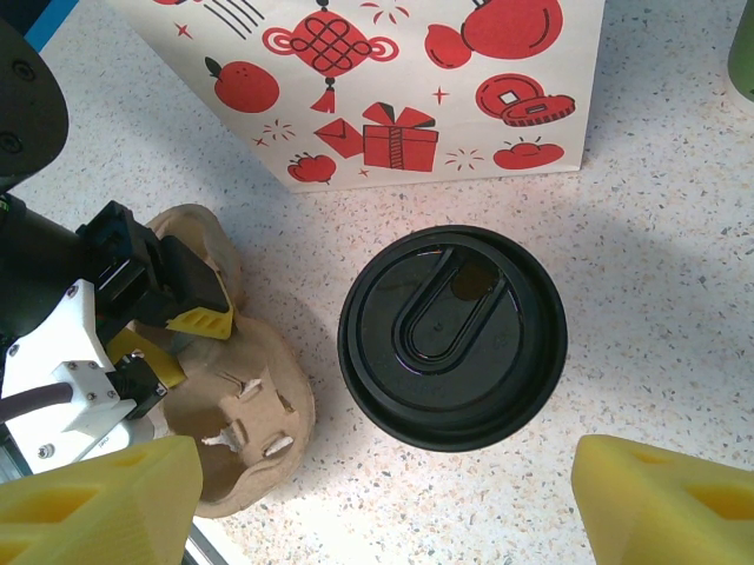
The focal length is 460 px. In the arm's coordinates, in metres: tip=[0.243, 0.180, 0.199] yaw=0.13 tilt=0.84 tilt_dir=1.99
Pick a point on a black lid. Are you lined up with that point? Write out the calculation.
Black lid: pixel (454, 336)
Going straight down, the gripper lands at: (452, 454)
Offset right in the image ~ 0.004 m
Offset up in the image ~ 0.041 m
Image right, in the arm's axes = (cos(yaw), sin(yaw)) = (cos(0.13), sin(0.13)) = (0.992, 0.130)
Image up, in the arm's axes = (-sin(yaw), cos(yaw)) = (-0.130, 0.992)
Move = offset right * image right + offset up * image up = 0.004 * (0.992, 0.130) + 0.041 * (-0.130, 0.992) = (-0.001, 0.041) m
Target = tip + move = (0.243, 0.180) + (-0.001, 0.041) = (0.242, 0.221) m
Length of the move = sqrt((-0.001)**2 + 0.041**2) = 0.041 m
Lined up (within 0.02 m)? 0.041 >= 0.02, so no
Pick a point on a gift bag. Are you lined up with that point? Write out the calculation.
Gift bag: pixel (346, 93)
Going straight down, the gripper lands at: (452, 454)
Offset right in the image ~ -0.048 m
Offset up in the image ~ 0.183 m
Image right, in the arm's axes = (cos(yaw), sin(yaw)) = (cos(0.13), sin(0.13)) = (0.992, 0.130)
Image up, in the arm's axes = (-sin(yaw), cos(yaw)) = (-0.130, 0.992)
Move = offset right * image right + offset up * image up = -0.048 * (0.992, 0.130) + 0.183 * (-0.130, 0.992) = (-0.071, 0.175) m
Target = tip + move = (0.243, 0.180) + (-0.071, 0.175) = (0.172, 0.355) m
Length of the move = sqrt((-0.071)**2 + 0.175**2) = 0.189 m
Lined up (within 0.02 m)? 0.189 >= 0.02, so no
